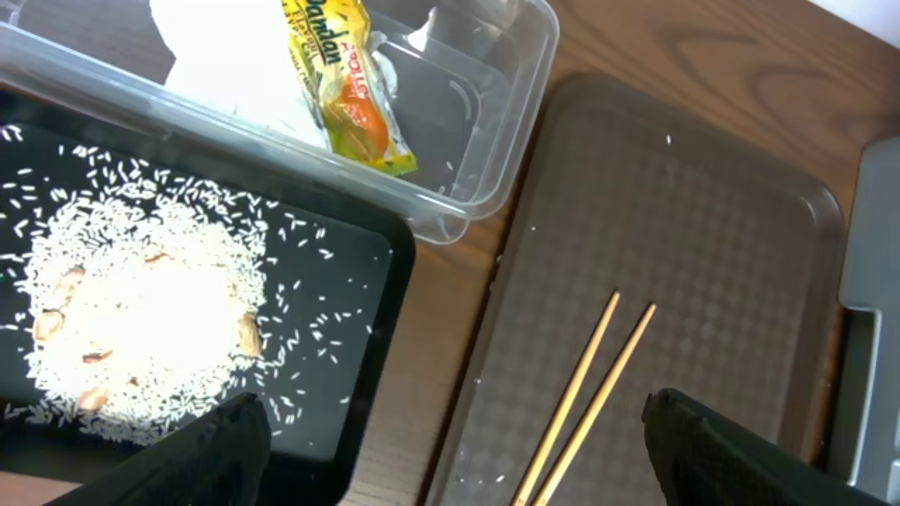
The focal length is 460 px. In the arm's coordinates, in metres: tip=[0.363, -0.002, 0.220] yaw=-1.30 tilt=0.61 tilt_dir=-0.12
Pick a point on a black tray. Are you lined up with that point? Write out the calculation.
Black tray: at (61, 454)
Going straight down, the gripper lands at: (366, 333)
Offset right in the picture ≈ -0.173 m
Offset up in the picture ≈ -0.068 m
Picture right, in the arm's axes = (cos(yaw), sin(yaw)) = (cos(-1.30), sin(-1.30)) = (0.267, -0.964)
Picture up, in the arm's axes = (-sin(yaw), cos(yaw)) = (0.964, 0.267)
Move = offset right · picture right + offset up · picture up = -0.173 · (0.267, -0.964) + (-0.068) · (0.964, 0.267) = (-0.112, 0.149) m
Target = tip + move = (0.363, -0.002) + (-0.112, 0.149) = (0.251, 0.147) m
Distance to move = √((-0.112)² + 0.149²) = 0.186 m
Lined up (within 0.02 m)? 0.186 ≥ 0.02, so no
